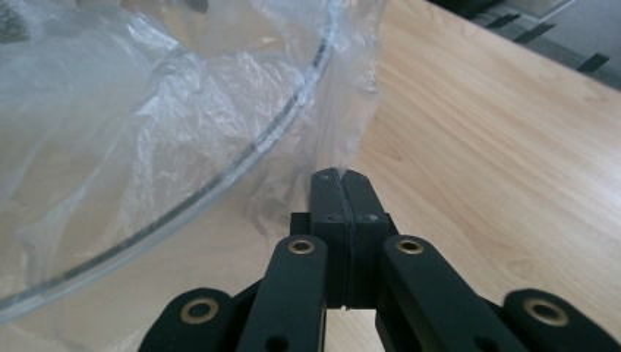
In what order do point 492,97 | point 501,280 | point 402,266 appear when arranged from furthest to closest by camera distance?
point 492,97 > point 501,280 > point 402,266

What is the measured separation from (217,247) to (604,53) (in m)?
1.647

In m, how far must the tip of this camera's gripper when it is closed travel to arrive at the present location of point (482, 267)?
0.137

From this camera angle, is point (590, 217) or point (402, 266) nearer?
point (402, 266)

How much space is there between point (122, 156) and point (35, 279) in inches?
3.68

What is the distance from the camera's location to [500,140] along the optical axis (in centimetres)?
24.7

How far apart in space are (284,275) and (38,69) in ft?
1.078

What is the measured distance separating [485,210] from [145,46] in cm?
30.7

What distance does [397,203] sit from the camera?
8.82 inches

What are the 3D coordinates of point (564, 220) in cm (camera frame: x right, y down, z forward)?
(16.7, 2.9, 20.6)

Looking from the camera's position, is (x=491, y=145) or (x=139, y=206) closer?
(x=139, y=206)

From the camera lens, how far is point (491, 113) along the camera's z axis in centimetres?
26.3

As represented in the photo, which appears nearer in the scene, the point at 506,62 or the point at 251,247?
the point at 251,247

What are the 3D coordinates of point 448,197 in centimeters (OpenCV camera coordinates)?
(9.8, 1.5, 22.3)

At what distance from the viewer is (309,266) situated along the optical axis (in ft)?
0.211

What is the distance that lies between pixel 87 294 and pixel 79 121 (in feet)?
0.457

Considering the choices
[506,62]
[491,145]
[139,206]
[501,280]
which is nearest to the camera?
[501,280]

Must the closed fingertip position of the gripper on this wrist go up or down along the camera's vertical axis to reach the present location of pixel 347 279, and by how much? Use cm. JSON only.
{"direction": "down", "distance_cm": 1.9}

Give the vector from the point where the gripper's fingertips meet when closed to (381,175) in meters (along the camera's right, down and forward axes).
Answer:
(0.045, -0.007, 0.126)

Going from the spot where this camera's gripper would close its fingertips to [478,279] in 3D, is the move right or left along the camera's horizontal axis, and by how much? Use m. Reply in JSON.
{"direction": "right", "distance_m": 0.093}

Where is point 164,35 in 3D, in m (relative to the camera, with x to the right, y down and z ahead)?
(-0.132, -0.127, 0.288)

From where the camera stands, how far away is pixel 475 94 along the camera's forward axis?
277 mm

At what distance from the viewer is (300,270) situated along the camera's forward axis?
6.3 centimetres

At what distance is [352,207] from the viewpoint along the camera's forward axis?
0.087 metres

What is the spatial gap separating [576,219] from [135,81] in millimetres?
342

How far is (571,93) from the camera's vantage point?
0.268 meters

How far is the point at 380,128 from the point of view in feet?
0.866
